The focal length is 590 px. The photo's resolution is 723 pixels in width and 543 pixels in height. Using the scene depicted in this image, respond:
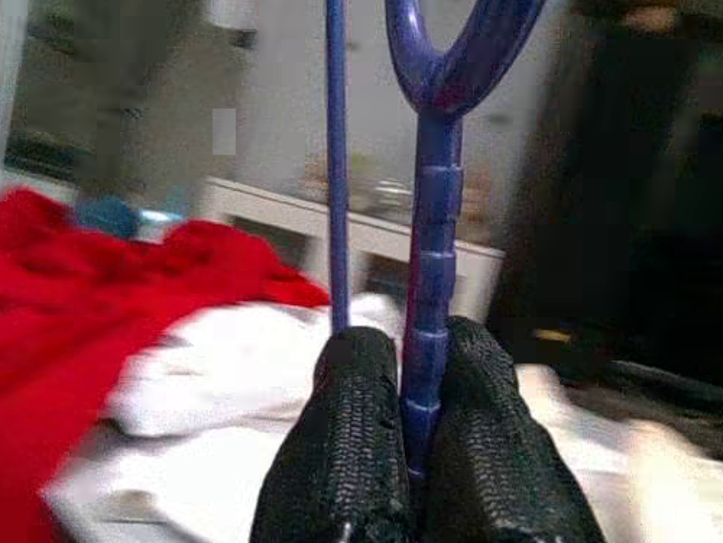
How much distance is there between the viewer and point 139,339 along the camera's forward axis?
1.357 feet

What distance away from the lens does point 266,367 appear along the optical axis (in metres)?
0.416

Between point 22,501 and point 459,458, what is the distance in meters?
0.345

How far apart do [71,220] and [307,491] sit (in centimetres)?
64.8

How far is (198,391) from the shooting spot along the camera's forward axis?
0.390 m

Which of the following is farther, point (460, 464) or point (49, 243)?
point (49, 243)

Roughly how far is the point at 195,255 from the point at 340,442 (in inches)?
21.59

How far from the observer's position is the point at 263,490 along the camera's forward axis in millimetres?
65

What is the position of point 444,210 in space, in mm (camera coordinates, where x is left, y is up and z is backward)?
(-10, 8, -74)

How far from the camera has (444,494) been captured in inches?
2.56

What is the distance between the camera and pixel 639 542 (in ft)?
1.001

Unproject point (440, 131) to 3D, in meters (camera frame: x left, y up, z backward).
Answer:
(-0.010, 0.017, -0.073)

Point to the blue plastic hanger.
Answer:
(425, 223)

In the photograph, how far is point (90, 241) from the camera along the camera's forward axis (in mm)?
537

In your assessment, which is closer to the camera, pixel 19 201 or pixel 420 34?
pixel 420 34

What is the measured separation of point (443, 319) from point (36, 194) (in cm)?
60.5

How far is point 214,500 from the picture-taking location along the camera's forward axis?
0.327 m

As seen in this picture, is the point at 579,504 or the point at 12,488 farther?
the point at 12,488
